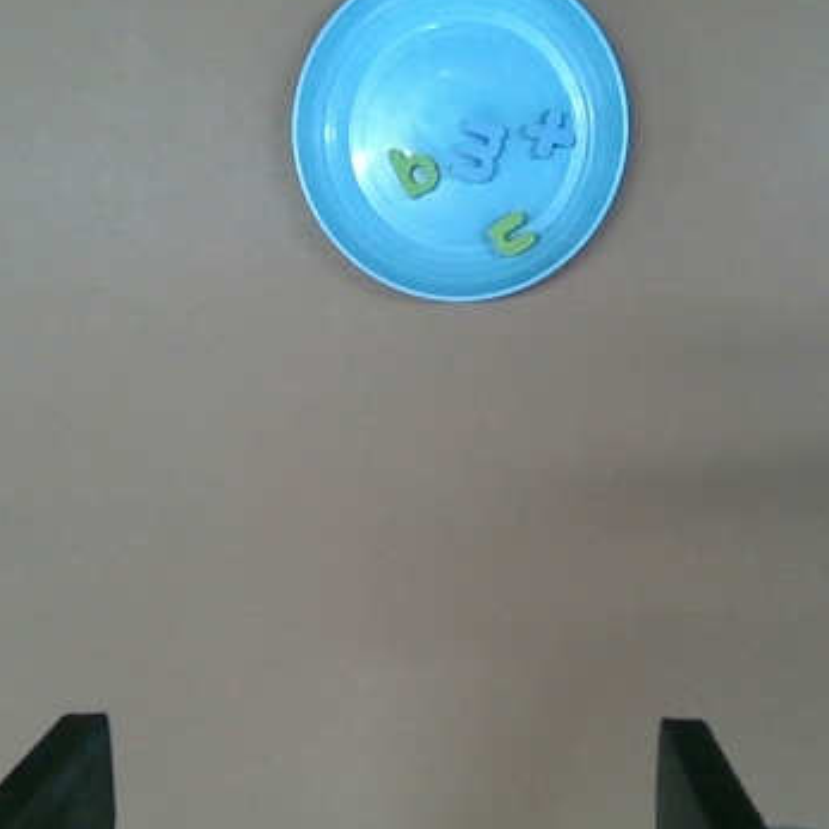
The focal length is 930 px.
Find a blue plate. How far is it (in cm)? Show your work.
Pixel: (459, 118)
Opposite edges: (295, 127), (627, 127)
Size in pixels = 627 − 295 = 332 px
Actual size ≈ 19.8 cm
Depth = focal length × actual size / size in pixels = 930 × 19.8 / 332 = 55.5 cm
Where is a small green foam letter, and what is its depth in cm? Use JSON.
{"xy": [416, 170], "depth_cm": 57.1}
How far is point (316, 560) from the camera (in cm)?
63.1
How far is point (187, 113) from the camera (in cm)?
57.8
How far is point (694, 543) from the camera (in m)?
0.618
